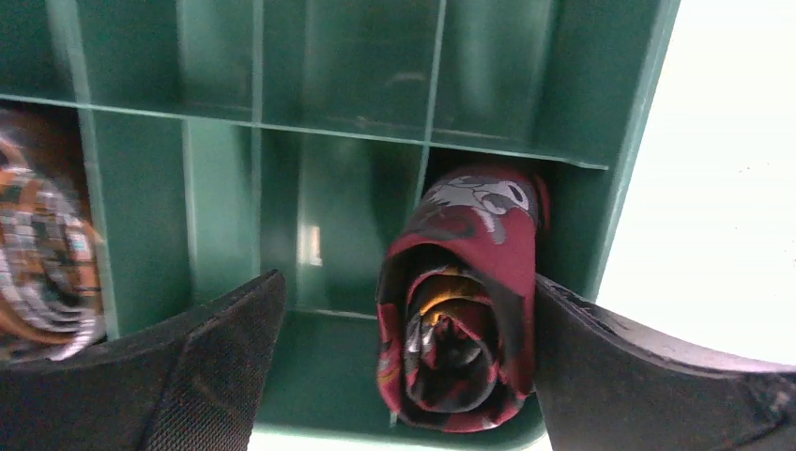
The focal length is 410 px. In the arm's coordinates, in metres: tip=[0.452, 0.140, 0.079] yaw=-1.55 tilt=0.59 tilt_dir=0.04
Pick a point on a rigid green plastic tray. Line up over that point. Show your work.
Rigid green plastic tray: pixel (277, 113)
Going straight down, the gripper lands at: (399, 280)
Gap right in the image ≈ -0.056 m
Gap up in the image ≈ 0.059 m
Image right, in the arm's axes = (cos(yaw), sin(yaw)) = (cos(-1.55), sin(-1.55)) = (0.021, -1.000)
Image up, in the arm's axes = (-sin(yaw), cos(yaw)) = (1.000, 0.021)
Move = gap right × image right + gap up × image up = -0.056 × (0.021, -1.000) + 0.059 × (1.000, 0.021) = (0.058, 0.057) m
New position = tip + move = (0.452, 0.140) + (0.058, 0.057) = (0.510, 0.197) m
Distance to move = √(0.058² + 0.057²) = 0.081 m
Lined up to begin with (within 0.02 m)? 0.081 ≥ 0.02, so no
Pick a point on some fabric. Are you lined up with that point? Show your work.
Fabric: pixel (454, 298)
Going straight down, the gripper lands at: (399, 280)
Gap right in the image ≈ 0.017 m
Gap up in the image ≈ 0.007 m (measured parallel to the ground, though from here the point appears below the landing spot)
Image right, in the arm's axes = (cos(yaw), sin(yaw)) = (cos(-1.55), sin(-1.55)) = (0.021, -1.000)
Image up, in the arm's axes = (-sin(yaw), cos(yaw)) = (1.000, 0.021)
Move = gap right × image right + gap up × image up = 0.017 × (0.021, -1.000) + 0.007 × (1.000, 0.021) = (0.007, -0.017) m
New position = tip + move = (0.452, 0.140) + (0.007, -0.017) = (0.459, 0.123) m
Distance to move = √(0.007² + (-0.017)²) = 0.018 m
Lined up (within 0.02 m)? 0.018 < 0.02, so yes
